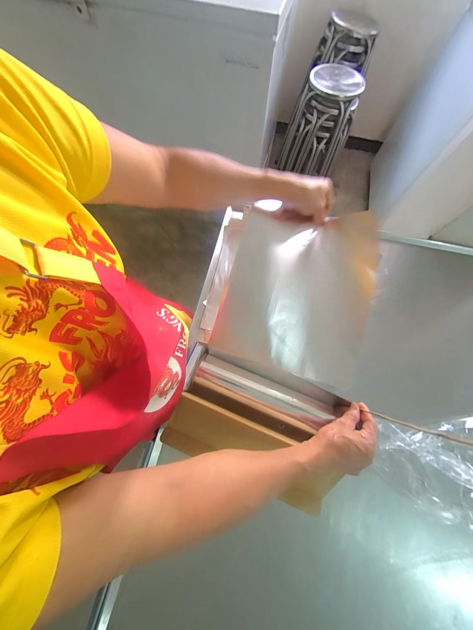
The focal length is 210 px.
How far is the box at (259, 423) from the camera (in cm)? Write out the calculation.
Edges: (181, 396), (341, 476)
True size ≈ 36.6 cm
Apparent size = √((341 - 181)² + (476 - 396)²) = 179 px
Distance from the camera = focal length × true size / apparent size = 210 × 36.6 / 179 = 42.9 cm
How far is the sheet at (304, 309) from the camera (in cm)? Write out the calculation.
Edges: (365, 211), (319, 385)
True size ≈ 38.2 cm
Apparent size = √((365 - 319)² + (385 - 211)²) = 180 px
Distance from the camera = focal length × true size / apparent size = 210 × 38.2 / 180 = 44.6 cm
